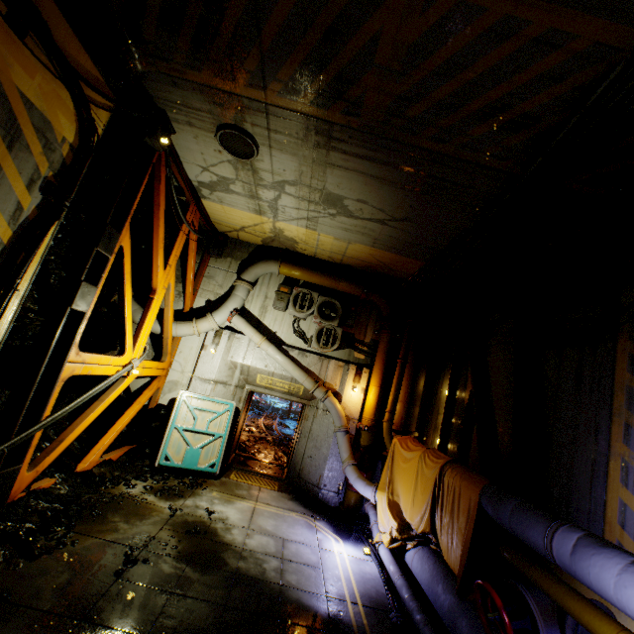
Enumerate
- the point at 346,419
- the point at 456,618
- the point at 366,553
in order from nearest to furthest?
1. the point at 456,618
2. the point at 366,553
3. the point at 346,419

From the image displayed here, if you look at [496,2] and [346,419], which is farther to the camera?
[346,419]

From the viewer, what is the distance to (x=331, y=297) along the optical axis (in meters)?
10.7

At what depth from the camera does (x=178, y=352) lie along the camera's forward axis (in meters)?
9.96

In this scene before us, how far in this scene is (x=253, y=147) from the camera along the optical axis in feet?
19.6

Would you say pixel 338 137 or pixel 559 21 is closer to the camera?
pixel 559 21

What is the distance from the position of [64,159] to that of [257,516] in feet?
24.6

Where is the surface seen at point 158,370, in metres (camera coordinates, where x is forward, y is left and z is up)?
(9.05, 4.51, -1.54)

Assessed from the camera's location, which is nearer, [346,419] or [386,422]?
[386,422]

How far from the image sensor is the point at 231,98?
201 inches

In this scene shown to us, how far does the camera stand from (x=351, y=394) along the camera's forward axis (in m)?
9.70

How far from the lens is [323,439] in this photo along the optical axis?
956 centimetres

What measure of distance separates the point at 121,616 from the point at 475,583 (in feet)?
14.4

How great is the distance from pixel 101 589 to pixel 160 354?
6678mm

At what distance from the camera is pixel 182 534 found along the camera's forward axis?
18.7 ft

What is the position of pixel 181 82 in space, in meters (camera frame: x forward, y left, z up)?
(5.05, 2.15, 3.73)

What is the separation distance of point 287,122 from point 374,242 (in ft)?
13.0

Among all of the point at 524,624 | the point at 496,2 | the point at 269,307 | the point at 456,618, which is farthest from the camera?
the point at 269,307

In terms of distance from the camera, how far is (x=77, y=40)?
3.95m

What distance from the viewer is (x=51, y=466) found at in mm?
6031

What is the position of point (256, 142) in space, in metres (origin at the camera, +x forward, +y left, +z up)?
(5.88, 1.13, 3.24)

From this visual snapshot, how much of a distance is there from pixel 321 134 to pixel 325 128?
158 millimetres

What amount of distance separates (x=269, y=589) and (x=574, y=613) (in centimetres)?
390
